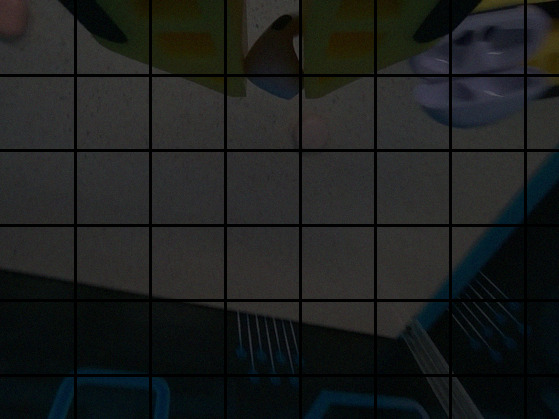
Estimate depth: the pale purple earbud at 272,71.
Approximately 8 cm
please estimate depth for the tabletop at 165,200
Approximately 49 cm
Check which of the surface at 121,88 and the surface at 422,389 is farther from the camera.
The surface at 422,389
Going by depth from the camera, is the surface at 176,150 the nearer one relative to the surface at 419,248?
Yes
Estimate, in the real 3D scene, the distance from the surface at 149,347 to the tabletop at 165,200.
Approximately 22 cm
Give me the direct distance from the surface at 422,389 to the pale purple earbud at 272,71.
Approximately 77 cm
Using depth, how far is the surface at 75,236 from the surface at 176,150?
Approximately 20 cm
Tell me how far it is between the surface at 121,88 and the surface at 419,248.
Approximately 55 cm
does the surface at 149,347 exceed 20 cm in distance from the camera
Yes
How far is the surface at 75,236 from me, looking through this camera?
Approximately 50 cm
